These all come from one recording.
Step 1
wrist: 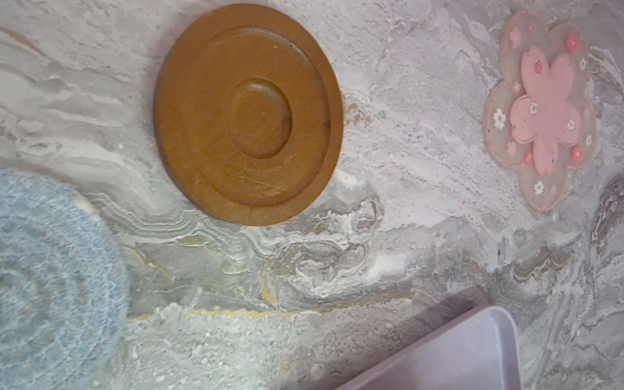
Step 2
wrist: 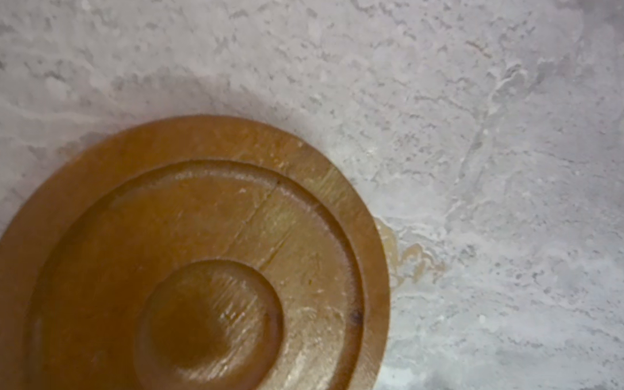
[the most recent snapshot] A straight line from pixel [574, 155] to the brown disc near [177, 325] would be 15.5 cm long.
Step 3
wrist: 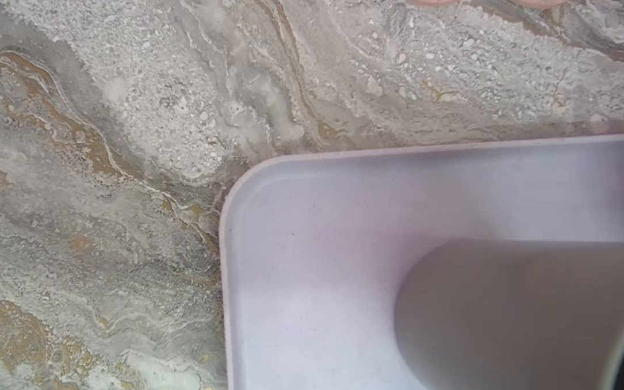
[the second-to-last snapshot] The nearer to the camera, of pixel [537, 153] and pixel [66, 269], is pixel [66, 269].
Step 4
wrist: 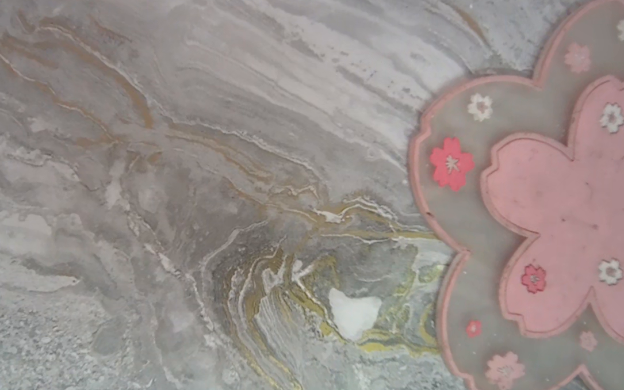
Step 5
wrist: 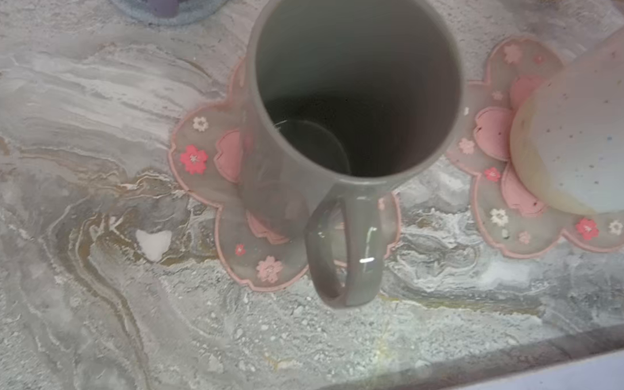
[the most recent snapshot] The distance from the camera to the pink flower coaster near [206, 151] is 24.1 cm.
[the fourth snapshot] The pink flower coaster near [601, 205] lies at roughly 17.2 cm from the camera.
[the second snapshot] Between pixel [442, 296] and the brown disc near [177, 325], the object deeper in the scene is pixel [442, 296].
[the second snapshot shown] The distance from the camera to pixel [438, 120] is 13.3 cm.
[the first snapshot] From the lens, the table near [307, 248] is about 23.9 cm away.
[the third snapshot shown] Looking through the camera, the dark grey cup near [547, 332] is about 11.2 cm away.
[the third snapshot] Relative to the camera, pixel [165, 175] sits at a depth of 19.1 cm.
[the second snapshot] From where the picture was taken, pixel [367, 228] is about 11.4 cm away.
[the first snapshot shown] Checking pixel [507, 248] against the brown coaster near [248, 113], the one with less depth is the brown coaster near [248, 113].
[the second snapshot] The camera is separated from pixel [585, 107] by 16.1 cm.
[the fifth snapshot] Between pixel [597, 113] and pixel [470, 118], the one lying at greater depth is pixel [470, 118].
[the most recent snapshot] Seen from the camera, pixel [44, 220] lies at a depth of 20.9 cm.
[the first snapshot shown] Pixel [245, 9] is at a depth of 20.4 cm.
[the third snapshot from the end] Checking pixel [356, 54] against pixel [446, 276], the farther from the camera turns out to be pixel [356, 54].
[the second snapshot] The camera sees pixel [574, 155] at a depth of 16.2 cm.
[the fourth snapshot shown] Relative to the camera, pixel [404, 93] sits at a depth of 15.8 cm.
